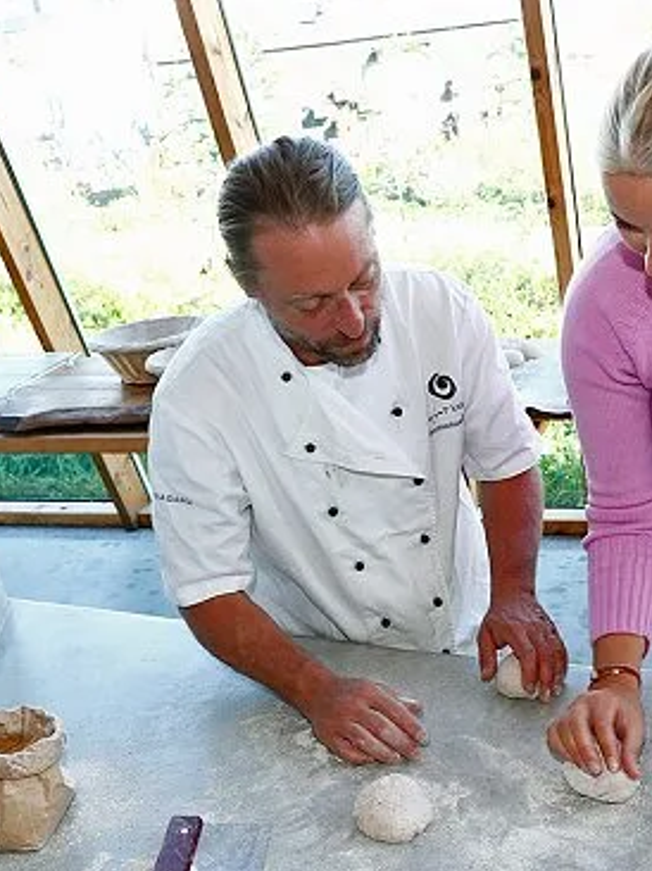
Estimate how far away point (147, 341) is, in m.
3.65
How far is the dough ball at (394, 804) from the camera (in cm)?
154.2
